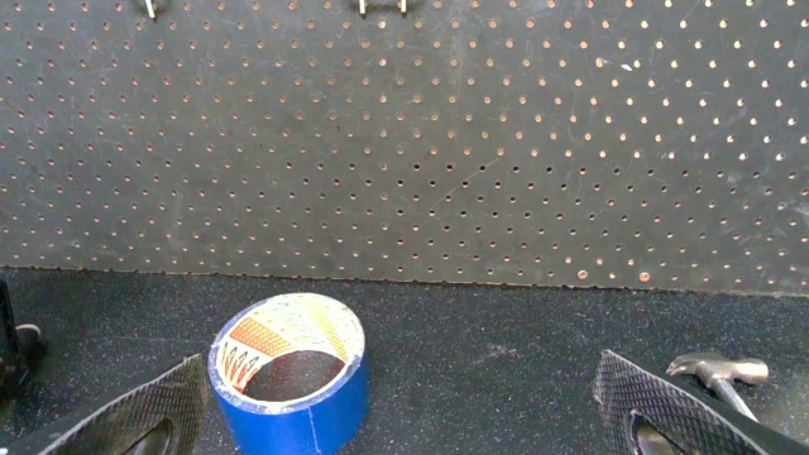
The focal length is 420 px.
Sliding the camera sideways to centre the hammer located at 718,370, which way should it move, right or left? Answer: Right.
If the blue tape roll located at 291,372 slid into the hammer located at 718,370, which way would the hammer located at 718,370 get knocked from the camera's view, left or right? Answer: Right.
